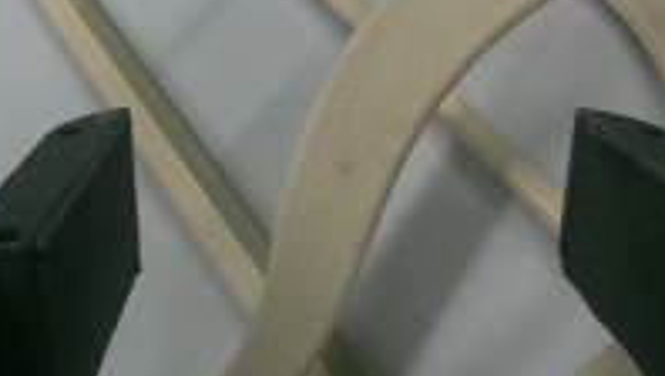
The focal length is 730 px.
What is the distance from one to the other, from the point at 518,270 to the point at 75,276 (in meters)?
0.095

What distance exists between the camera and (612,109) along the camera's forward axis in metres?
0.163

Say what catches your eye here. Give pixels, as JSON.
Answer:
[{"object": "curved hanger shoulder", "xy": [451, 21]}]

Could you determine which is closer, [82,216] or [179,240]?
[82,216]

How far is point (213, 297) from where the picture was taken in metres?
0.148

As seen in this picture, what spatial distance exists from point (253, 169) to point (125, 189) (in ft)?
0.213

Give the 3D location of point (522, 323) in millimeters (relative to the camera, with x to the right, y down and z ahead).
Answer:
(35, 25, 143)

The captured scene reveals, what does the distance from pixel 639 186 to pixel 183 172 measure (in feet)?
0.331

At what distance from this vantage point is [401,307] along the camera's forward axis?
0.478 feet

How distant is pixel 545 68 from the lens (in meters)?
0.169

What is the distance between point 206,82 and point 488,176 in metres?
0.069

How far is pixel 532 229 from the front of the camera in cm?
15.1

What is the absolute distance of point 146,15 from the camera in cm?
18.3

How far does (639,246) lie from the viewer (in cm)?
8.7

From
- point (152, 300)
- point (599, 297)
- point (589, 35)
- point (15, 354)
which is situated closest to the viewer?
point (15, 354)

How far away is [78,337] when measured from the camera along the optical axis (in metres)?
0.079

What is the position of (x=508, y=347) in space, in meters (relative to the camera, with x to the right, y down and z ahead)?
(0.032, 0.029, 0.141)

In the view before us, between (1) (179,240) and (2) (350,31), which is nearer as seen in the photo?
(1) (179,240)
